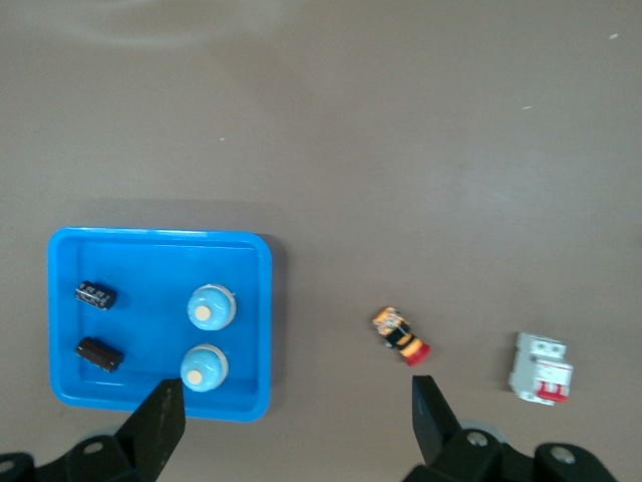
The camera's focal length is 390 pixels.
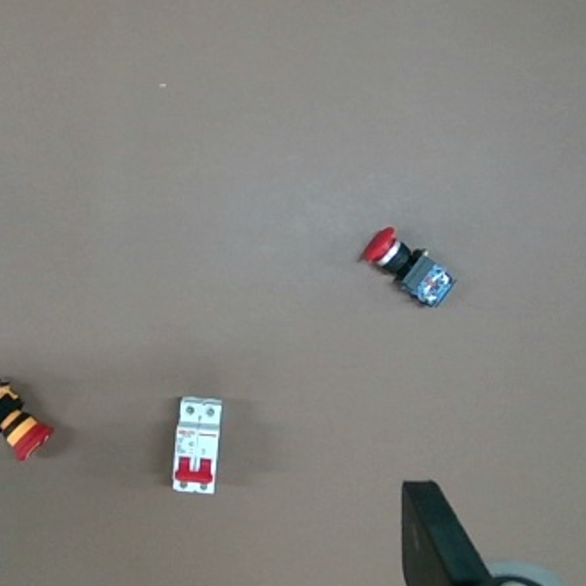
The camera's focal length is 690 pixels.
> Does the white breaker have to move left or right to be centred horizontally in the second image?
right
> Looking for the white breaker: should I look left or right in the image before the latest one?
right
